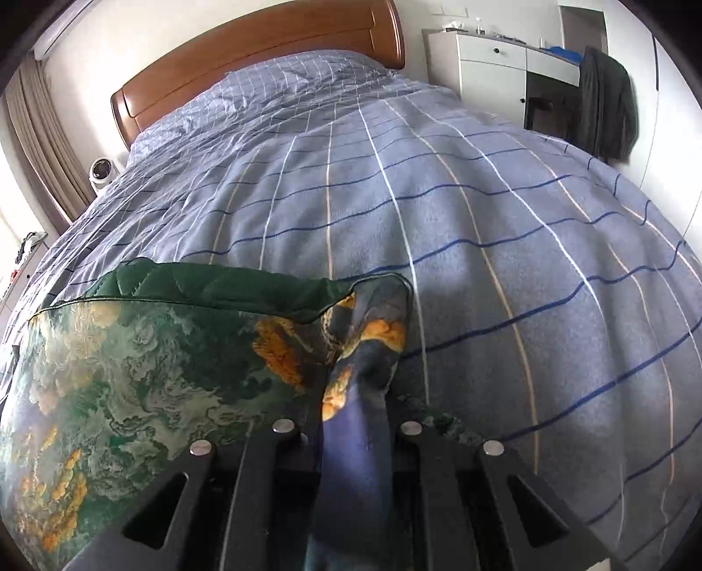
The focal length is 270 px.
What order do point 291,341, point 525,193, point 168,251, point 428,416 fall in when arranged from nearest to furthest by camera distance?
point 428,416, point 291,341, point 525,193, point 168,251

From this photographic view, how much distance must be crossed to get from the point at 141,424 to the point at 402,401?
0.108 metres

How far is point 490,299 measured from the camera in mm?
107

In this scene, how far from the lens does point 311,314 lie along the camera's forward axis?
0.398 ft

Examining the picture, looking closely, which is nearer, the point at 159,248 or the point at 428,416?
the point at 428,416

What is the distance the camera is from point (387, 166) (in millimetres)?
191

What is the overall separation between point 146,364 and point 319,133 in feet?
1.120

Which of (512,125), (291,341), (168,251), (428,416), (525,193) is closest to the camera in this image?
(428,416)

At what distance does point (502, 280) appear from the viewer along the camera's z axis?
0.361ft

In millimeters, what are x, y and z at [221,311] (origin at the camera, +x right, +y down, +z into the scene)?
(-54, 3, 109)

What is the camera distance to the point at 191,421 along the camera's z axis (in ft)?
0.281

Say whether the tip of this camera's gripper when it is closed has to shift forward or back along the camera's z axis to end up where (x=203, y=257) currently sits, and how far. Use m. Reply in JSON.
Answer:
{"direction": "forward", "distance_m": 0.044}

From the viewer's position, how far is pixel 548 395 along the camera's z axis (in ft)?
0.264

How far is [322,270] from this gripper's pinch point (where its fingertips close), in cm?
5.6

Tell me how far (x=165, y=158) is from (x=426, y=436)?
3.154 ft

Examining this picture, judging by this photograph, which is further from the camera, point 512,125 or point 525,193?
point 512,125

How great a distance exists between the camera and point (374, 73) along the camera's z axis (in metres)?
0.826

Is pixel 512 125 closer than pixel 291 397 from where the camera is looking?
No

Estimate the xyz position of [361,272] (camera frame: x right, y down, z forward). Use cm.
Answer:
(0.8, -1.5, 13.1)

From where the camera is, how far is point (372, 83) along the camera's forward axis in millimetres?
671

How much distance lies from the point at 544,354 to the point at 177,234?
0.957ft

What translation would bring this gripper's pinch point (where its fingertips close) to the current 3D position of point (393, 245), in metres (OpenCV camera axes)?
(0.024, -0.066, 0.006)

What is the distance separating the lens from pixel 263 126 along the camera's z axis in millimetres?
444

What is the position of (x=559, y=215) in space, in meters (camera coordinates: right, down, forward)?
(0.135, -0.056, 0.123)

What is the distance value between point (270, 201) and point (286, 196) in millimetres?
14

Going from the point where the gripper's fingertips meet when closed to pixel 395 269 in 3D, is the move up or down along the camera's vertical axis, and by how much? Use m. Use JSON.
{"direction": "up", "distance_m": 0.053}

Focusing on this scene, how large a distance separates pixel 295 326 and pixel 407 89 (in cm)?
71.5
